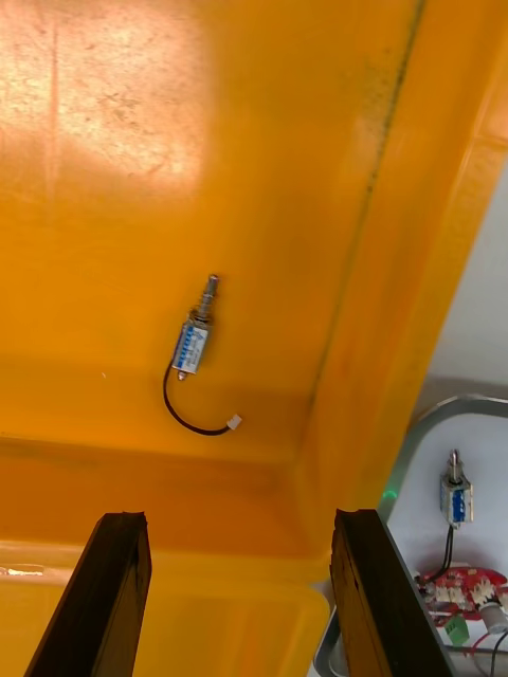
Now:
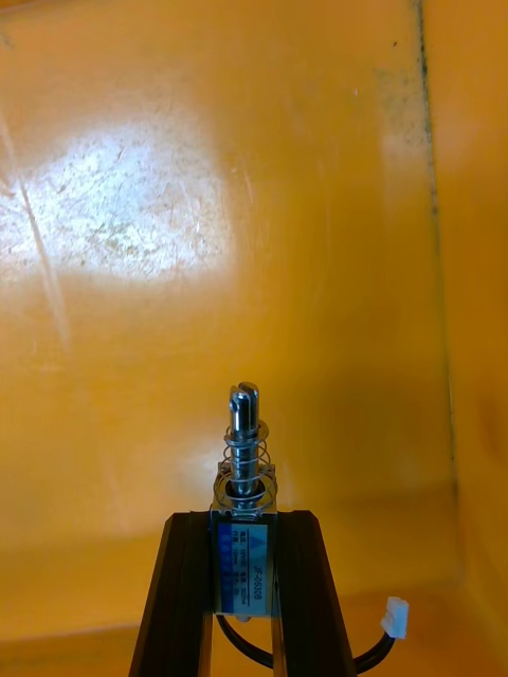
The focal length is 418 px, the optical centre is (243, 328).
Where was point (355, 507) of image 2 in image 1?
[236, 392]
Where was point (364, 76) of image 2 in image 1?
[358, 65]
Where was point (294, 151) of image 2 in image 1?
[288, 100]
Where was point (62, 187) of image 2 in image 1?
[91, 46]
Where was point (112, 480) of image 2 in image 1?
[50, 314]
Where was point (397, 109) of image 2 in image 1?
[371, 101]
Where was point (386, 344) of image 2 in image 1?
[302, 275]
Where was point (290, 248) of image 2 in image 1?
[258, 174]
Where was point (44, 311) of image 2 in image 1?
[39, 148]
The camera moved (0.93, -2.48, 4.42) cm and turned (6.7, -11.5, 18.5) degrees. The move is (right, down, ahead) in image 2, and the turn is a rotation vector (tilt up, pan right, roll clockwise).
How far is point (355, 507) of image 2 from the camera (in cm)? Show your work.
In image 1: (236, 392)
Lens distortion: small
With the camera's turn undone = (236, 392) rotated by (-6.7, 11.5, -18.5) degrees = (350, 429)
Disparity in y = 429 - 507 = -78 px
Pixels from centre = 429 - 328 = 101 px
Depth = (focal length · move down - pixels from centre · move ahead) / disparity = (418 · (-2.48) - 101 · 4.42) / (-78) = (-1036.64 - 446.42) / (-78) = -1483.06 / (-78) = 19.0 cm
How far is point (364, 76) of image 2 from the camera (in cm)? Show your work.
In image 1: (358, 65)
Lens distortion: small
With the camera's turn undone = (358, 65) rotated by (-6.7, 11.5, -18.5) degrees = (358, 81)
Disparity in x = 358 - 364 = -6 px, too small to triangulate
Depth by eye ≈ 14.5 cm
